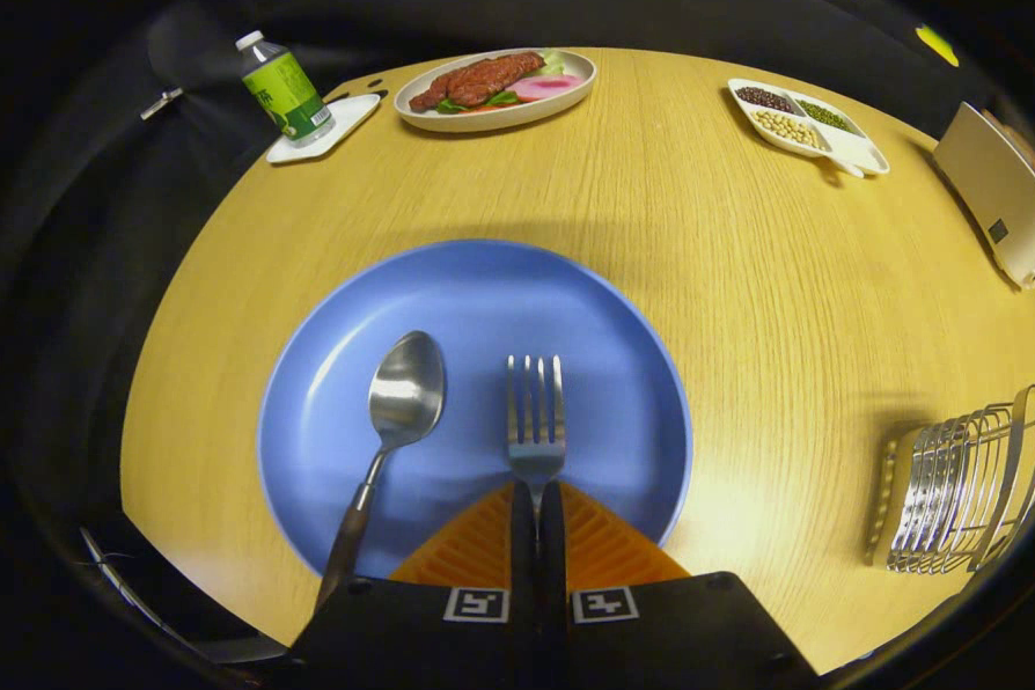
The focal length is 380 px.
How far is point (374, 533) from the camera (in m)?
0.15
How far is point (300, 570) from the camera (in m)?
0.15
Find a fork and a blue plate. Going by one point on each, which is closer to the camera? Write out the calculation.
Fork: pixel (535, 409), depth ≈ 16.5 cm
Blue plate: pixel (504, 299), depth ≈ 19.0 cm
Depths: 16.5 < 19.0
Closer to the camera: fork
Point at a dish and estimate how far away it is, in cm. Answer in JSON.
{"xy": [478, 119], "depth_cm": 24.7}
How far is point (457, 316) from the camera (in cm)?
19.1
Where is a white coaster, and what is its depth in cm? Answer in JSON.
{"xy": [354, 108], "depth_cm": 33.3}
